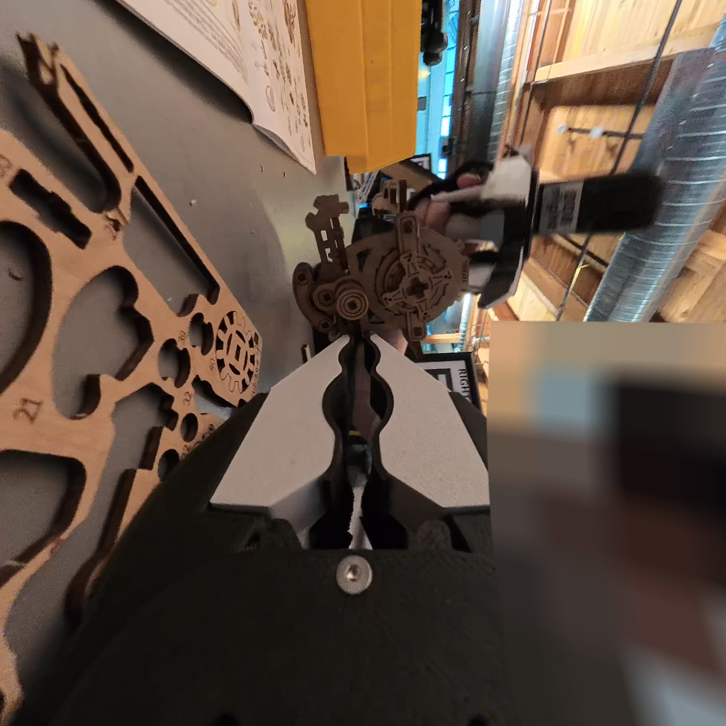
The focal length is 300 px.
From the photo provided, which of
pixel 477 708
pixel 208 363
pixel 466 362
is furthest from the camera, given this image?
pixel 466 362

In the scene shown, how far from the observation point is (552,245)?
464.5 cm

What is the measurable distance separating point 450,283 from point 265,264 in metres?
0.090

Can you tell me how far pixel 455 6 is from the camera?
4640mm

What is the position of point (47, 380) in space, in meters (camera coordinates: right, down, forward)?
(-0.049, 0.003, 0.047)

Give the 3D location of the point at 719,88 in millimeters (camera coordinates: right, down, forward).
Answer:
(1901, -1467, 1627)

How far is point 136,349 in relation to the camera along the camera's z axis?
0.225ft

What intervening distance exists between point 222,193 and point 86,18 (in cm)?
5.2

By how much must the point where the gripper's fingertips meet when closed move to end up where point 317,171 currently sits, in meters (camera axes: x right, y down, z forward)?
(-0.044, -0.172, 0.143)

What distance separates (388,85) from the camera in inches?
11.83

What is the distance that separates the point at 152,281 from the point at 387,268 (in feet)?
0.274

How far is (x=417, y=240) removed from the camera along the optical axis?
0.396 ft

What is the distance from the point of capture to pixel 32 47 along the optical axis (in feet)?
0.152

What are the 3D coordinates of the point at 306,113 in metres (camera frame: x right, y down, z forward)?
(-0.047, -0.208, 0.254)

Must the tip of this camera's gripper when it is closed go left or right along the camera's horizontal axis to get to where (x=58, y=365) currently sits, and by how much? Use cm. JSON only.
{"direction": "left", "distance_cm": 5.2}

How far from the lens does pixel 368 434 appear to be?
38.4cm

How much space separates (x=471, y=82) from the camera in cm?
481.0

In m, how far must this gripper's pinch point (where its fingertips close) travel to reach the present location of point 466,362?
0.795

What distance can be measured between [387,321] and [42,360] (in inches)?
4.47

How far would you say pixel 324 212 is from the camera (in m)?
0.122

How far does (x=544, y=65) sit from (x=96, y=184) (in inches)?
263.55

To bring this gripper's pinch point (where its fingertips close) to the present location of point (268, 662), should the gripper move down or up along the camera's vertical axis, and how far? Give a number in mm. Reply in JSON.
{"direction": "down", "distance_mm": 55}

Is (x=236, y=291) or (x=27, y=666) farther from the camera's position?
(x=236, y=291)

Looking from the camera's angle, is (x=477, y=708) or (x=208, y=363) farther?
(x=208, y=363)

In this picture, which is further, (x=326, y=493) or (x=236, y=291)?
(x=236, y=291)

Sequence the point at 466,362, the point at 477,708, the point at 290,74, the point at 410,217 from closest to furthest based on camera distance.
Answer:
1. the point at 477,708
2. the point at 410,217
3. the point at 290,74
4. the point at 466,362

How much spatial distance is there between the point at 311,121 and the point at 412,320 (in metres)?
0.256
